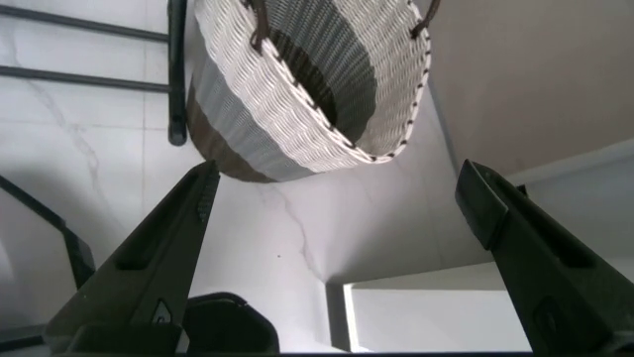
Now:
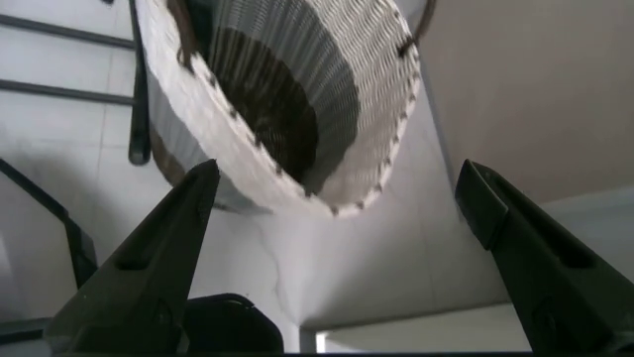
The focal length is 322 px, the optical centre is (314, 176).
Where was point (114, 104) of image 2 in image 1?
[151, 92]
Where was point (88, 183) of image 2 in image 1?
[136, 162]
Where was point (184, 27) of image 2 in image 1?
[259, 16]
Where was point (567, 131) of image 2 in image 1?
[553, 102]
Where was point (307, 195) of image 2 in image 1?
[353, 147]
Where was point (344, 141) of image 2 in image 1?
[363, 114]
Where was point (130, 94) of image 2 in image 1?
[165, 82]
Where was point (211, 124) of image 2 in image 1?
[270, 95]
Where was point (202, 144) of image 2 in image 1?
[255, 115]
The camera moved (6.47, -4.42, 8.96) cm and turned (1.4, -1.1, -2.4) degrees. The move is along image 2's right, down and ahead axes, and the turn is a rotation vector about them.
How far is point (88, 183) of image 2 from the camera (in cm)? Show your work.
Same point in image 1: (136, 162)
Lens distortion: small
With the camera's turn undone = (136, 162) rotated by (-1.4, 1.1, 2.4) degrees = (145, 163)
Disparity in x = 145 - 88 = 57 px
Pixels from centre = 145 - 314 = -169 px
Depth = (focal length × move right - pixels from centre × move ahead) / disparity = (322 × 6.47 - (-169) × 8.96) / 57 = (2083.34 - (-1514.24)) / 57 = 3597.58 / 57 = 63.1 cm
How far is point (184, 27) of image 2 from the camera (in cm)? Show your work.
Same point in image 1: (259, 16)
Lens distortion: small
With the camera's turn undone = (259, 16) rotated by (-1.4, 1.1, 2.4) degrees = (272, 24)
Disparity in x = 272 - 184 = 88 px
Pixels from centre = 272 - 314 = -42 px
Depth = (focal length × move right - pixels from centre × move ahead) / disparity = (322 × 6.47 - (-42) × 8.96) / 88 = (2083.34 - (-376.32)) / 88 = 2459.66 / 88 = 28.0 cm
